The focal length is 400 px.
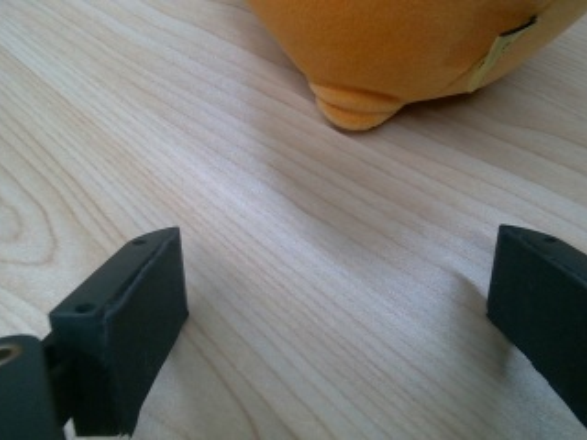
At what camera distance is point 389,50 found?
9.8 centimetres

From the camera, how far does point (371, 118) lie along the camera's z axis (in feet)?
0.414

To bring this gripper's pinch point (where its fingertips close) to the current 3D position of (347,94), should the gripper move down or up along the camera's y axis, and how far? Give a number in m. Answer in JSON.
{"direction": "up", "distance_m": 0.044}

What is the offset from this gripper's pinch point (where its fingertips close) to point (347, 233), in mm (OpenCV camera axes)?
(5, -2, 4)

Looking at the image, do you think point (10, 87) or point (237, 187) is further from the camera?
point (10, 87)

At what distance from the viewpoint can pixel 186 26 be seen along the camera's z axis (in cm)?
16.4

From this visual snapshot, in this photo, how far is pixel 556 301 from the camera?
0.069 metres

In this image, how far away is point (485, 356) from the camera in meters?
0.099

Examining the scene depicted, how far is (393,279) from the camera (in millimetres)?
110

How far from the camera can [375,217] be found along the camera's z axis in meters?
0.119

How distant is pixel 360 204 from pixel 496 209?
0.041m

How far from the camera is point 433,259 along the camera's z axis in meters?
0.112

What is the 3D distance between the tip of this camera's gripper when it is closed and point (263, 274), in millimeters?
21

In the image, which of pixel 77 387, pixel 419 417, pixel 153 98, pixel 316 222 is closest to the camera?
pixel 77 387

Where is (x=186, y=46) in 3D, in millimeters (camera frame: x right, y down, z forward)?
(-42, -69, 158)

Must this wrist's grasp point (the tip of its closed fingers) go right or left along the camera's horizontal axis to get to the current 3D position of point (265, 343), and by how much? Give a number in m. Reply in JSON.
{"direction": "left", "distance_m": 0.019}

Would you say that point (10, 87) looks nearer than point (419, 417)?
No

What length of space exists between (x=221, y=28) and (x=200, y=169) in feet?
0.232

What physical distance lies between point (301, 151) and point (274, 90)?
30 mm

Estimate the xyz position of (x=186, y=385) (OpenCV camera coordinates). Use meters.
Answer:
(-0.026, 0.041, 0.098)

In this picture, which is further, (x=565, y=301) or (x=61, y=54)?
(x=61, y=54)

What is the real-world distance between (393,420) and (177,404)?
0.170 ft

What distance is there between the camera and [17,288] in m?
0.112

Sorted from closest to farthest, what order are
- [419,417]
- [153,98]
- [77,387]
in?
[77,387]
[419,417]
[153,98]

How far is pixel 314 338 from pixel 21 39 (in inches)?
6.55

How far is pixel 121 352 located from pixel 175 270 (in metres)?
0.025

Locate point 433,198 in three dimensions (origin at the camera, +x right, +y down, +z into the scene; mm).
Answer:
(43, -6, 122)
